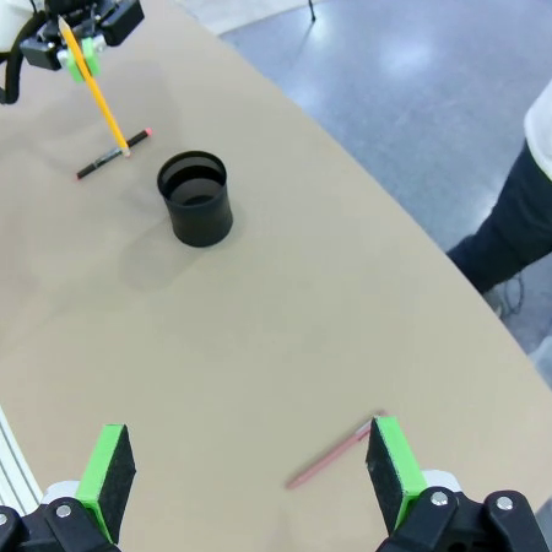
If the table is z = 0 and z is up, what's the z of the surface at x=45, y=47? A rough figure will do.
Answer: 0.28 m
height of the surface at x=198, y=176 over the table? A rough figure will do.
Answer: 0.07 m
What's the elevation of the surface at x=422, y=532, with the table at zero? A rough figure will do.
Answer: 0.41 m
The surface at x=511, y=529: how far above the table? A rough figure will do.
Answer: 0.41 m
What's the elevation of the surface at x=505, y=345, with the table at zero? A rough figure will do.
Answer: 0.00 m
